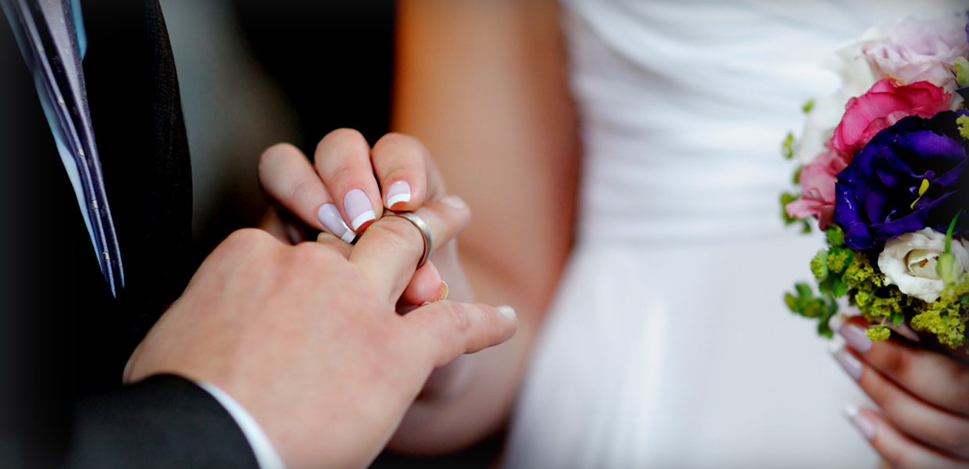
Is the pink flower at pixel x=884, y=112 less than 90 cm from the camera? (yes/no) yes
